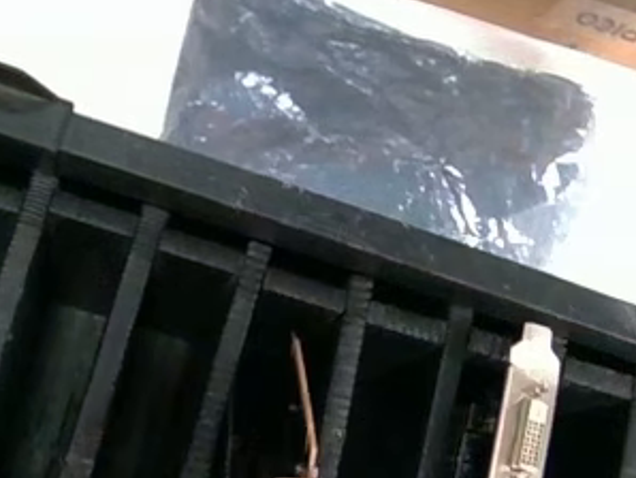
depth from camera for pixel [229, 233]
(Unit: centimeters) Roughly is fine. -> The camera is 27 cm from pixel [229, 233].
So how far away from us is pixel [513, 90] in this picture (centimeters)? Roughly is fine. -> That's 50 cm.
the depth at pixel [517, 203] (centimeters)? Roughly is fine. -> Approximately 48 cm.
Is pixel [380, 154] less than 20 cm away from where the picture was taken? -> no
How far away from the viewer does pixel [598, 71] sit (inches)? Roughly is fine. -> Its depth is about 21 in.
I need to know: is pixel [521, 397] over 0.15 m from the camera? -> yes
